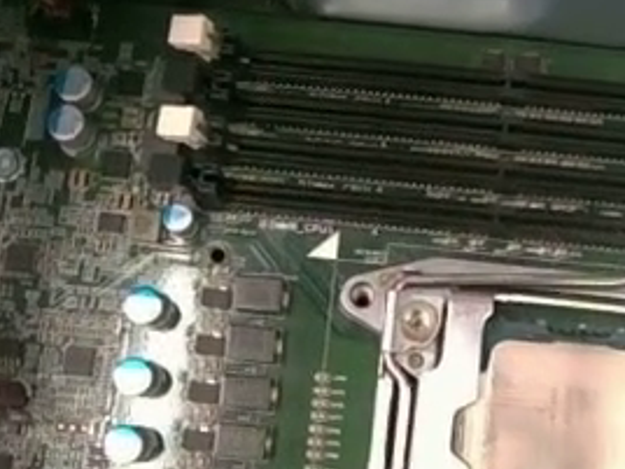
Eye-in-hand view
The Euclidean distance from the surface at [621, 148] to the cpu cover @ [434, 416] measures 7 cm.
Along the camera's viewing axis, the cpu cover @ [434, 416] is 19 cm out.
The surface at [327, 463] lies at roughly 19 cm from the camera.
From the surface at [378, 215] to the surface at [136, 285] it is 5 cm.
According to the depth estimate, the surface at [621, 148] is 20 cm from the camera.
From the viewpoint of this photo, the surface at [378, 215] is 20 cm away.
